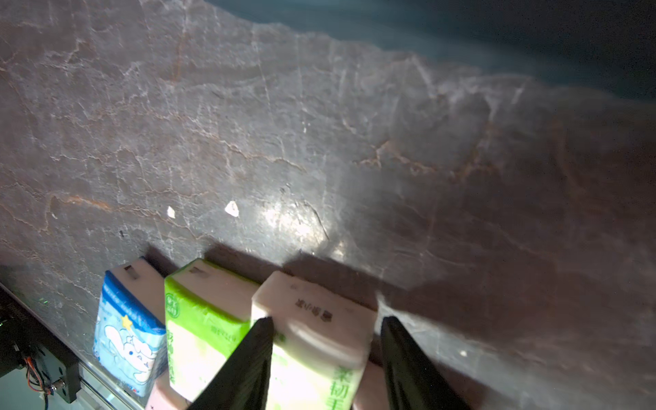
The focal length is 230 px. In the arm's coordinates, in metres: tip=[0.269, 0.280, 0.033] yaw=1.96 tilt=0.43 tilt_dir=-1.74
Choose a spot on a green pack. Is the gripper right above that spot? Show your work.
Green pack: at (316, 334)
Where the gripper would land: (325, 332)
Error right in the image ≈ -0.002 m
Error up in the image ≈ 0.003 m
Image right, in the arm's axes = (cos(yaw), sin(yaw)) = (cos(1.96), sin(1.96)) = (-0.379, 0.925)
Image up, in the arm's axes = (-sin(yaw), cos(yaw)) = (-0.925, -0.379)
Move = error right × image right + error up × image up = -0.002 × (-0.379, 0.925) + 0.003 × (-0.925, -0.379) = (-0.002, -0.003) m
New position = tip + move = (0.269, 0.280) + (-0.002, -0.003) = (0.267, 0.277) m
Distance to move = √((-0.002)² + (-0.003)²) = 0.004 m
Lined up (within 0.02 m)? 0.004 < 0.02, so yes
